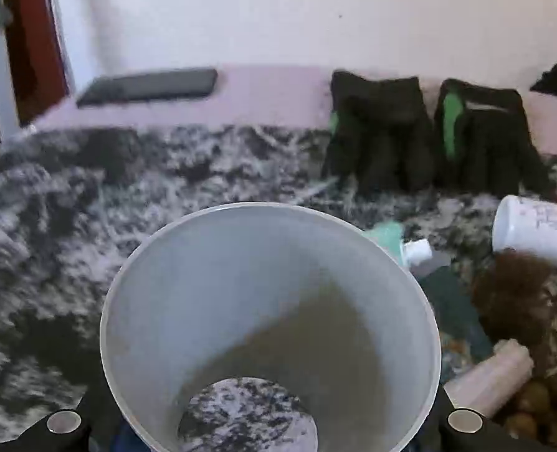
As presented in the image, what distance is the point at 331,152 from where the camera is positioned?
1.151ft

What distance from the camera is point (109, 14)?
2.014ft

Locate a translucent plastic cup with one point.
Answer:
(270,348)

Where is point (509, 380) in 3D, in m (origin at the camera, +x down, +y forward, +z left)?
(0.074, 0.193, -0.109)

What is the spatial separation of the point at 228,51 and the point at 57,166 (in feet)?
1.096

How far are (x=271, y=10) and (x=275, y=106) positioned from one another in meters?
0.204

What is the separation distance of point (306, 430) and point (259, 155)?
231mm

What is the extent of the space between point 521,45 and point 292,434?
550 mm

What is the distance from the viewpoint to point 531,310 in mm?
241

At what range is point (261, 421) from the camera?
20.2 cm

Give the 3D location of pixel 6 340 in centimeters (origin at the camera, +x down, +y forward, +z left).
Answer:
(6.8, 23.2, 15.7)

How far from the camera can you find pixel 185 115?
0.442 m

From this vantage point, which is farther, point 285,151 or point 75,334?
point 285,151

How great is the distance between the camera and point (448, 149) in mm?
345

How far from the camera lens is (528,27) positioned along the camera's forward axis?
19.54 inches

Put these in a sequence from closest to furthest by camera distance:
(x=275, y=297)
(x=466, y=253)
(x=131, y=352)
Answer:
(x=131, y=352) → (x=275, y=297) → (x=466, y=253)

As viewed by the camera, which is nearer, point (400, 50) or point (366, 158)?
point (366, 158)

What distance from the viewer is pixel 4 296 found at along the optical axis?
0.259m
